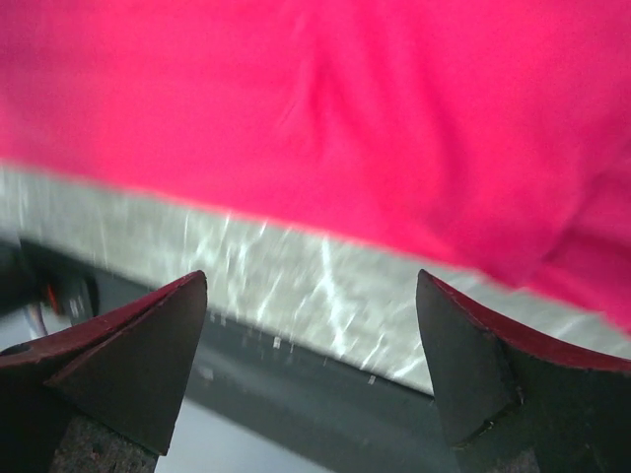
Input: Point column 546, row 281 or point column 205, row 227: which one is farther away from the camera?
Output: point column 205, row 227
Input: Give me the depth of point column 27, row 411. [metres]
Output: roughly 0.061 m
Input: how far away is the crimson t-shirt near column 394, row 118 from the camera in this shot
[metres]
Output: roughly 0.202 m
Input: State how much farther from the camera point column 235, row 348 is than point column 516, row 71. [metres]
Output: roughly 0.153 m
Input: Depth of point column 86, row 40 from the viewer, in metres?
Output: roughly 0.273 m
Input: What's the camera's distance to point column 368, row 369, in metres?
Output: roughly 0.275 m
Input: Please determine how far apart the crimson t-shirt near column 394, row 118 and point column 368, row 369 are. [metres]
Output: roughly 0.172 m
